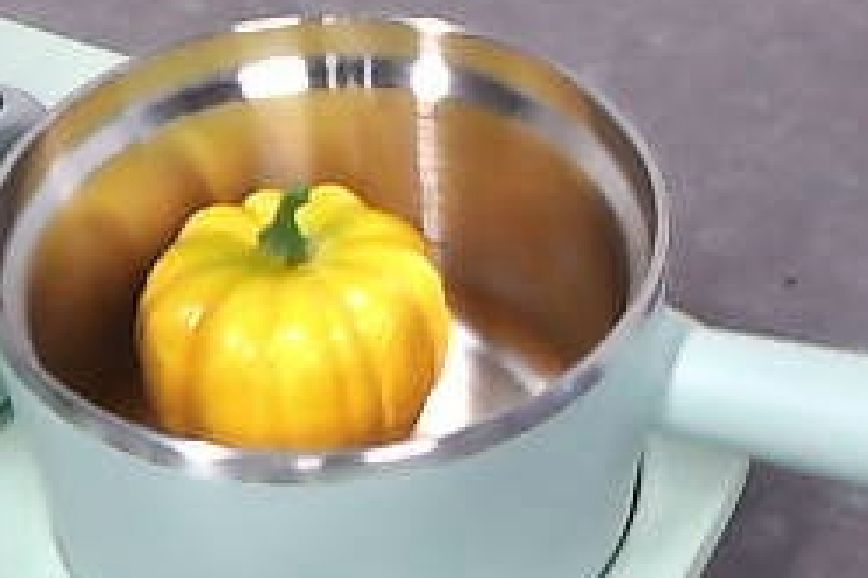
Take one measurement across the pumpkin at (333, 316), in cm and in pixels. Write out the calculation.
Actual size ≈ 7.9 cm
Edge pixels: (138, 330), (449, 309)
Size in pixels = sqrt((449 - 138)^2 + (330 - 309)^2) = 312 px
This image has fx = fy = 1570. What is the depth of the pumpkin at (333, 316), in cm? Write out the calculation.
Depth = focal length * actual size / size in pixels = 1570 * 7.9 / 312 = 39.8 cm
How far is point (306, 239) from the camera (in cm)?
40.0
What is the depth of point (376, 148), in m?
0.42
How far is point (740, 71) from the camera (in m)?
0.64
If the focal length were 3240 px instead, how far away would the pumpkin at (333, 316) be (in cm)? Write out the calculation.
Depth = focal length * actual size / size in pixels = 3240 * 7.9 / 312 = 82.0 cm
